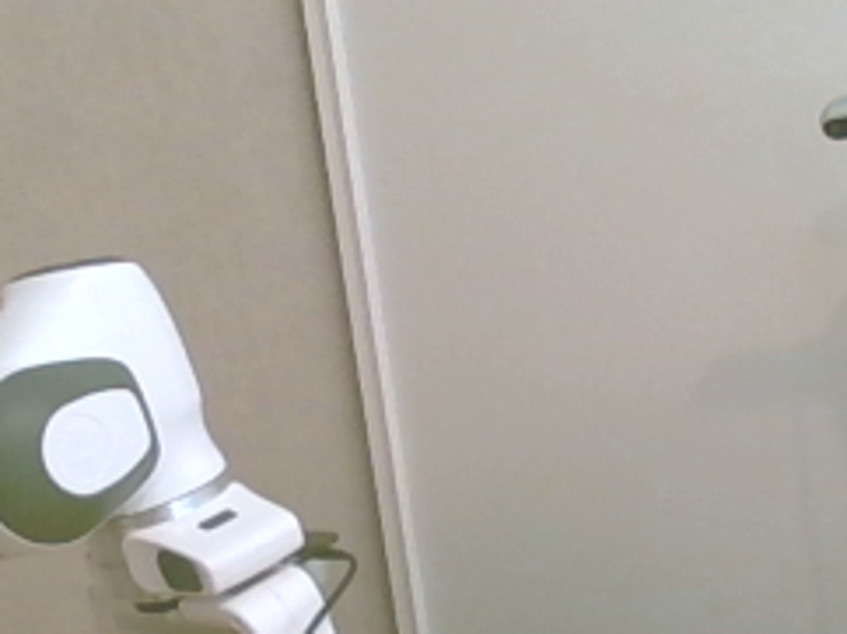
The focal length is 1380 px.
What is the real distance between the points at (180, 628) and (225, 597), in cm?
8.3
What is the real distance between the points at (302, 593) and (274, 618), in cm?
2.2
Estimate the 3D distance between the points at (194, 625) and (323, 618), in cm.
8.6
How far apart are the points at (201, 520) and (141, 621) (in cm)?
11.0
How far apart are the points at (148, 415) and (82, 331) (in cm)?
5.3
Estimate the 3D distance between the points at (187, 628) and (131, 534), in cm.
7.3
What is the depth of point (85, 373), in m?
0.67
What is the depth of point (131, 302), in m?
0.71
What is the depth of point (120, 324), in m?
0.70
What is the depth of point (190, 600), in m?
0.73
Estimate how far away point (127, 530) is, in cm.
72.9
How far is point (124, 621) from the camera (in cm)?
82.7
